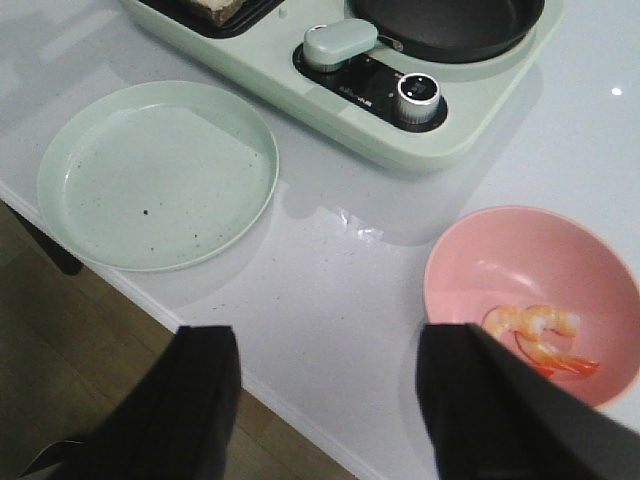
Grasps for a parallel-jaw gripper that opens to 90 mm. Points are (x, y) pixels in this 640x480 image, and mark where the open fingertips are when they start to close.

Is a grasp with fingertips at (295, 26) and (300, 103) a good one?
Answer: No

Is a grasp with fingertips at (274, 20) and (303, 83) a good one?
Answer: No

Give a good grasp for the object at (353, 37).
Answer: [[288, 64], [389, 61]]

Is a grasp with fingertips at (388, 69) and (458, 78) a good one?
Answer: No

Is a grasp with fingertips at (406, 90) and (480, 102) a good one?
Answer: No

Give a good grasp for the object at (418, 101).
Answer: [[379, 97], [451, 113]]

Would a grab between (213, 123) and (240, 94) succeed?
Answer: Yes

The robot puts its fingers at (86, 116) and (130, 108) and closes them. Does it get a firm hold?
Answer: No

